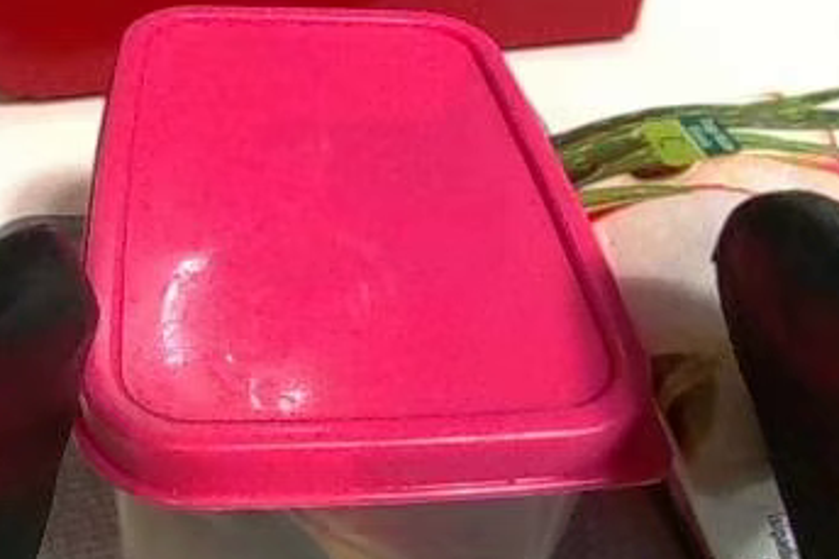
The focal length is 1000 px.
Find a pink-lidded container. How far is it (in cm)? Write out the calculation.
Position in the image: (364, 367)
Edges: (89, 362), (645, 362)
Apparent span = 645 - 89 = 556 px
Actual span ≈ 5.6 cm
Depth = focal length · actual span / apparent span = 1000 · 5.6 / 556 = 10.1 cm
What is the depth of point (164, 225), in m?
0.11
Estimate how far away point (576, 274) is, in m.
0.11
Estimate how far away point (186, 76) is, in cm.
14.0
